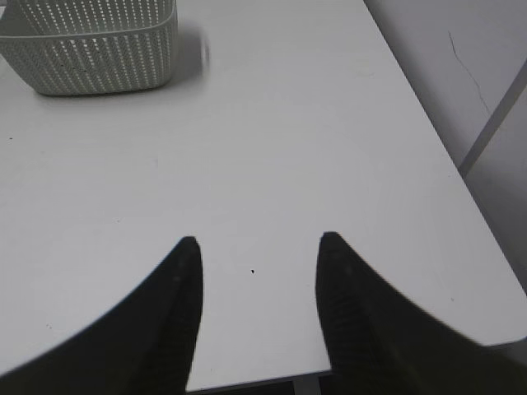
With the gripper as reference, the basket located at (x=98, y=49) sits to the left.
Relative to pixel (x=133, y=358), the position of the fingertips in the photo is higher.
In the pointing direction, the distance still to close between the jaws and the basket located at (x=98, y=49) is 38 cm.
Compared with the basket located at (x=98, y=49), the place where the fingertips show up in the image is lower.
